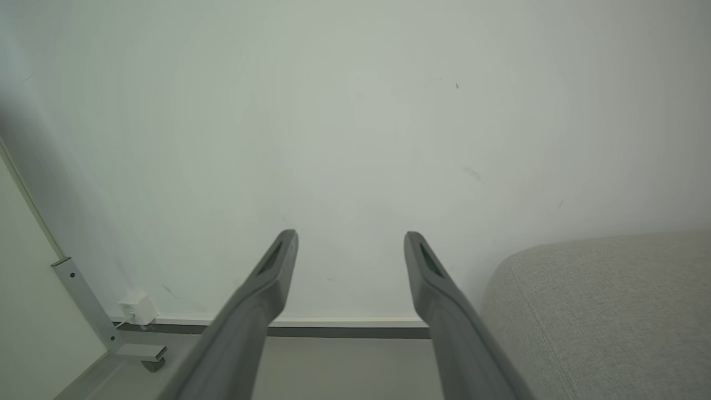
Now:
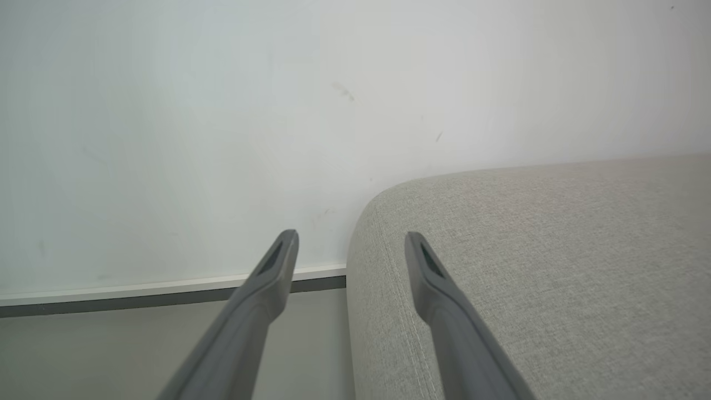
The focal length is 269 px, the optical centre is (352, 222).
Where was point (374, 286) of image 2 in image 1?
[521, 335]
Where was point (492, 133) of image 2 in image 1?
[618, 197]
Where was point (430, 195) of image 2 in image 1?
[563, 262]
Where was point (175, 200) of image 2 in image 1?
[337, 256]
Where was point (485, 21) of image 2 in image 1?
[600, 109]
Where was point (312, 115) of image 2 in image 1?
[446, 193]
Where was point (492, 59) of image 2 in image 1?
[610, 136]
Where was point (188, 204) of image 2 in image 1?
[345, 259]
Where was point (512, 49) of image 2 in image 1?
[630, 127]
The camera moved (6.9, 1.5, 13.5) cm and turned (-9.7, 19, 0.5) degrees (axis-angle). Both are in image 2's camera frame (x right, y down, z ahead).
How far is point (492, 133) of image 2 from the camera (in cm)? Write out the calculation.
Same point in image 1: (618, 197)
Lens distortion: too large to triangulate
Estimated depth ≈ 48.0 cm
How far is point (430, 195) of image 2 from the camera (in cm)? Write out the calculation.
Same point in image 1: (563, 262)
Lens distortion: small
Without the rotation = (563, 262) rotated by (9.7, -19, -0.5) degrees = (444, 212)
Shift in y = 212 − 195 = 17 px
Pixels from centre = 212 − 222 = -10 px
Depth = (focal length × move down − pixels from centre × move ahead) / shift = (269 × 1.5 − (-10) × 13.5) / 17 = (403.5 − (-135)) / 17 = 538.5 / 17 = 31.7 cm
